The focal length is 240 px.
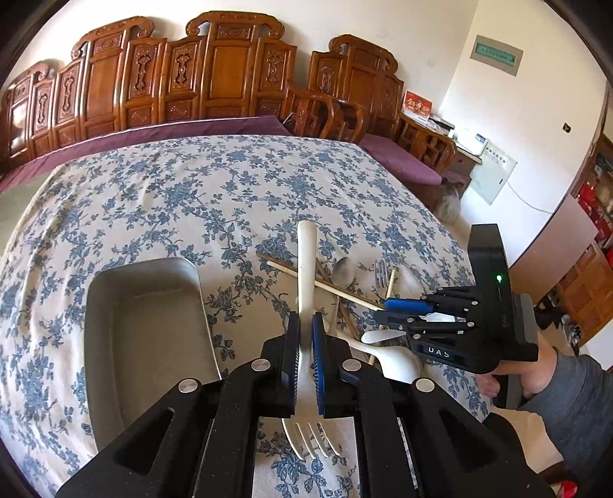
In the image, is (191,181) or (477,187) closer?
(191,181)

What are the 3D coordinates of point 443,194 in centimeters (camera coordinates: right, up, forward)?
(101.4, 48.8, 148.7)

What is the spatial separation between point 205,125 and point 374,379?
116.4 centimetres

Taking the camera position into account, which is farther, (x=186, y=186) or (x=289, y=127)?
(x=289, y=127)

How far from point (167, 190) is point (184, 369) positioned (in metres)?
0.32

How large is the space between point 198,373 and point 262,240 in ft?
0.65

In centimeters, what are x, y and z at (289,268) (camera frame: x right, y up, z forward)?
(-2.2, -1.0, 30.3)

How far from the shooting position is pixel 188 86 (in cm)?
83.5

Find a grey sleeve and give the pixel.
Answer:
(567, 391)

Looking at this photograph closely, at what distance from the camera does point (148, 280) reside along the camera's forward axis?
0.691 ft

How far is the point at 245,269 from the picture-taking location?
0.29m

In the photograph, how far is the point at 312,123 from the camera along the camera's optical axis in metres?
0.86

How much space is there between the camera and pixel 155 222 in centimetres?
30.1

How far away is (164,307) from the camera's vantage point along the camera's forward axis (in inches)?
8.71

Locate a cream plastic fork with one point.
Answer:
(307, 249)

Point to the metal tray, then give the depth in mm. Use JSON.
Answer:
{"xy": [146, 345], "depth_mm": 189}

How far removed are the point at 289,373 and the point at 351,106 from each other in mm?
988

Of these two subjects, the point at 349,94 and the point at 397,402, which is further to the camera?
the point at 349,94

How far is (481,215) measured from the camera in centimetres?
143.4

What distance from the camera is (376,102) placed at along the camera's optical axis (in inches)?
49.65
